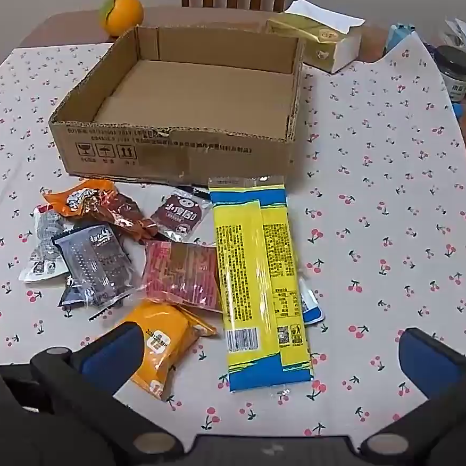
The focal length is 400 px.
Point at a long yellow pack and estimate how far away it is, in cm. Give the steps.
Pixel: (260, 300)
Edges: (221, 285), (297, 278)
Apparent span = sqrt((297 - 221)^2 + (285 - 278)^2) = 76 px
Actual span ≈ 6.3 cm
Distance = focal length * actual span / apparent span = 400 * 6.3 / 76 = 33.2 cm
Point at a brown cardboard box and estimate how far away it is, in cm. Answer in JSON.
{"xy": [178, 106], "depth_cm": 47.7}
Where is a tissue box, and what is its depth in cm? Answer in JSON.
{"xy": [329, 50], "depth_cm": 55.0}
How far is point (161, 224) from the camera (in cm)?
37.7
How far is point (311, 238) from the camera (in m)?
0.39
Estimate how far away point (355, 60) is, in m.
0.62
